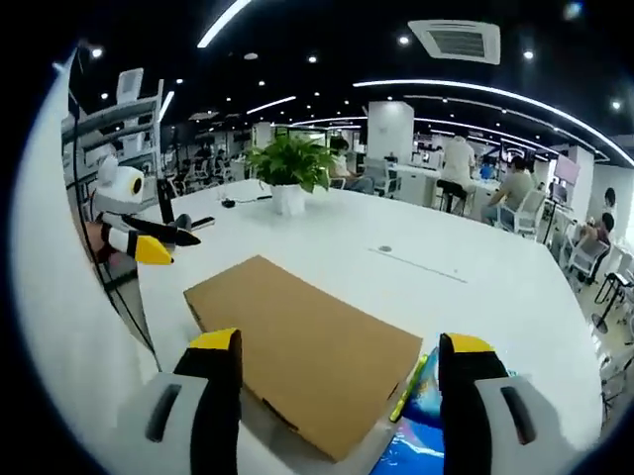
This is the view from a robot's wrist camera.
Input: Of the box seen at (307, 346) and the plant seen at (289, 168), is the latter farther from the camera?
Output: yes
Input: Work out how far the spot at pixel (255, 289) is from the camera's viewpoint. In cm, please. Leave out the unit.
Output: 26.8
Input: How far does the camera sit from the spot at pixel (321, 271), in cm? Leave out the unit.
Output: 48.0
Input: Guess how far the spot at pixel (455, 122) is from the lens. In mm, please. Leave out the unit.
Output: 4522
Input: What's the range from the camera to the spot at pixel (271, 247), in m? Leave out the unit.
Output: 0.576
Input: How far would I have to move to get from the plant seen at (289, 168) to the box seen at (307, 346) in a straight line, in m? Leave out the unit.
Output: 0.671
